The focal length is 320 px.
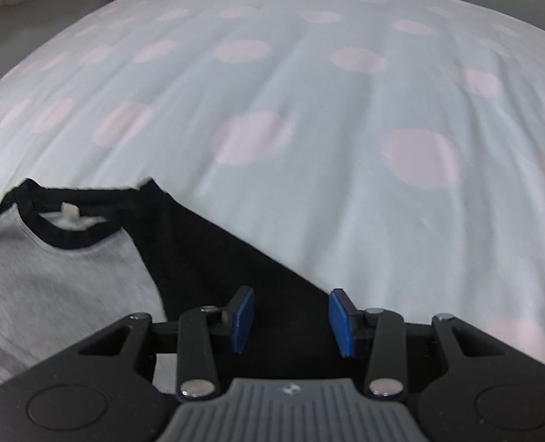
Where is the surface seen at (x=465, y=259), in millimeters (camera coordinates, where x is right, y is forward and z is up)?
(126, 182, -26)

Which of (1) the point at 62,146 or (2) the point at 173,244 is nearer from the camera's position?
(2) the point at 173,244

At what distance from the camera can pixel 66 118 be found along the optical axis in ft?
1.097

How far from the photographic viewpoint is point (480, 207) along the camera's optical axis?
8.02 inches

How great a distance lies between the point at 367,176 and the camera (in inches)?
9.07

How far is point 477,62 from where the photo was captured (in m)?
0.342

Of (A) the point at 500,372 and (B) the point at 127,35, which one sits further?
(B) the point at 127,35

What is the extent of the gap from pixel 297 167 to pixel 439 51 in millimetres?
312

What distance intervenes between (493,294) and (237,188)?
19.4 centimetres

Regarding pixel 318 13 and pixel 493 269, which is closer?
pixel 493 269

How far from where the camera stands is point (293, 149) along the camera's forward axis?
0.254 m

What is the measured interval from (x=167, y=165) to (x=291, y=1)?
0.469 m

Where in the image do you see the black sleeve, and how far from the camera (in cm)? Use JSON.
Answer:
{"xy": [230, 265], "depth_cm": 19.7}

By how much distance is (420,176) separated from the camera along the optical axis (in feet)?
0.743

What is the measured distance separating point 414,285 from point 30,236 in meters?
0.310

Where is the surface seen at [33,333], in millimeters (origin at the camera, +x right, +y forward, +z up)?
(-178, 176, -83)

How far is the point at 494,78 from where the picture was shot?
0.313 metres

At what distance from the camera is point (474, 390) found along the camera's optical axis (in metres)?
0.048
